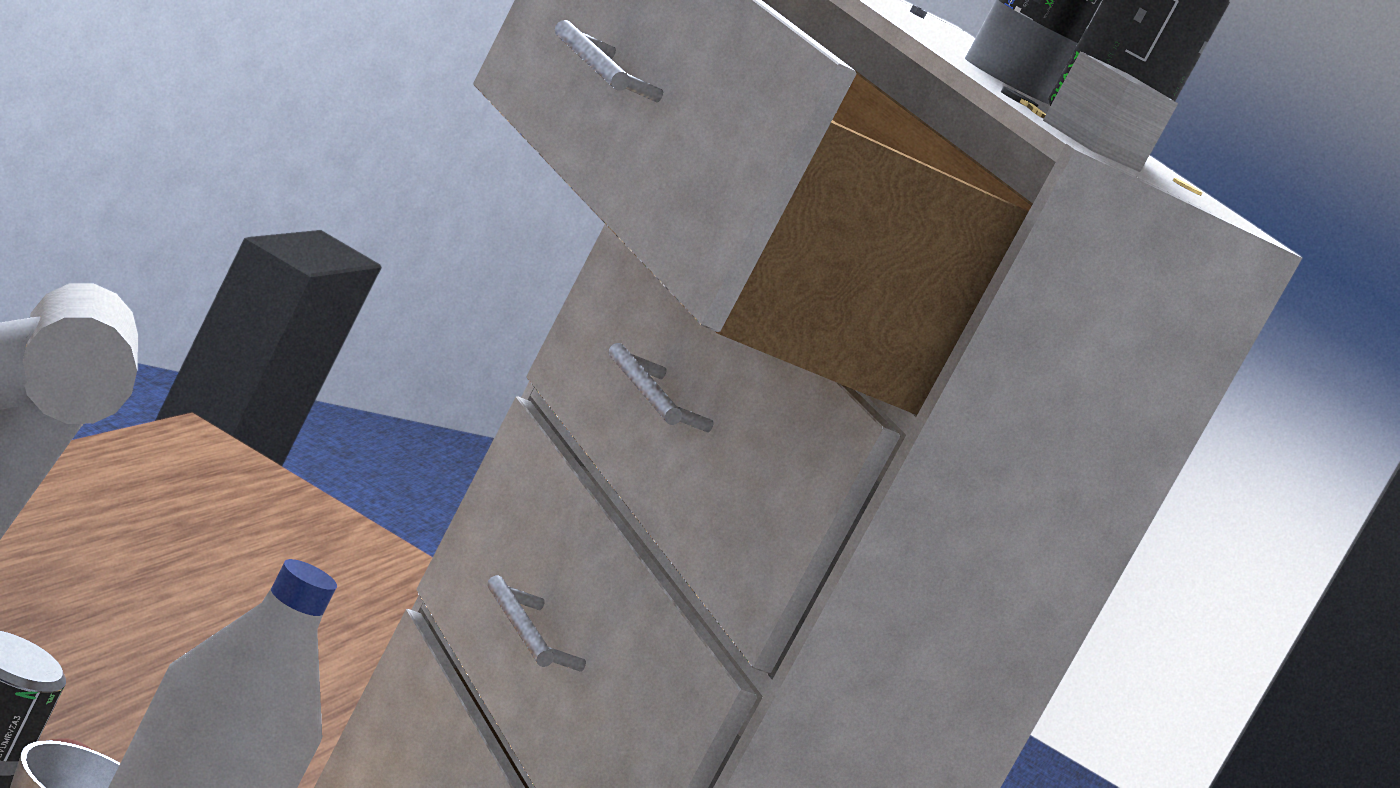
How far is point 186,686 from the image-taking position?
5.096ft

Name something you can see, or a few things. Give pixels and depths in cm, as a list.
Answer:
- key (1023, 101): 170.8 cm

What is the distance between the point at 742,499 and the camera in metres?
1.741

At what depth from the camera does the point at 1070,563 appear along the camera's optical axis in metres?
1.698

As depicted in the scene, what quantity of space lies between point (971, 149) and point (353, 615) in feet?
2.578

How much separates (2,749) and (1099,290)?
68.7 centimetres

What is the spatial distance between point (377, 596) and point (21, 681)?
84.8cm

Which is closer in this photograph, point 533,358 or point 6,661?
point 6,661

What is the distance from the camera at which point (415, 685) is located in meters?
2.019

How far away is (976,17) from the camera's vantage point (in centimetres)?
672.3

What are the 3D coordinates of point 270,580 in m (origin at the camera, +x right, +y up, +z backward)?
(-0.353, -0.153, -2.508)

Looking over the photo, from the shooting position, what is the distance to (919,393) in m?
1.642

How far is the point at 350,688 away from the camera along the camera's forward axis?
2369 mm

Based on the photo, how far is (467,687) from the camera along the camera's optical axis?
6.889 feet

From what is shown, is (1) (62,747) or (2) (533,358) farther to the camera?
(2) (533,358)

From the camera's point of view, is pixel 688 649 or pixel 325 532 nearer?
pixel 688 649

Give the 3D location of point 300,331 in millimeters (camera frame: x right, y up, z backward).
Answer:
(-604, 95, -4613)

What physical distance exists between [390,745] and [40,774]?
1.068 ft
